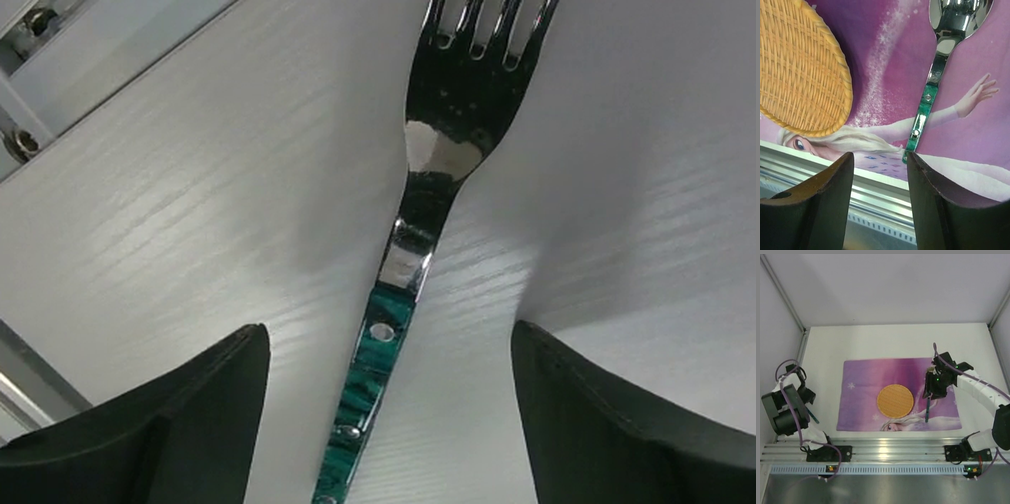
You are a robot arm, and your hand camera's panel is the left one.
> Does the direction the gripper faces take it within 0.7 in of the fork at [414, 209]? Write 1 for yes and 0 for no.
0
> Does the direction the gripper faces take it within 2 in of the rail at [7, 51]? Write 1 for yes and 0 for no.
0
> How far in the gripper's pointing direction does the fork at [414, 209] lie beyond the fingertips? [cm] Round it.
Something like 1 cm.
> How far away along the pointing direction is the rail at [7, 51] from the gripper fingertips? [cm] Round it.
6 cm.
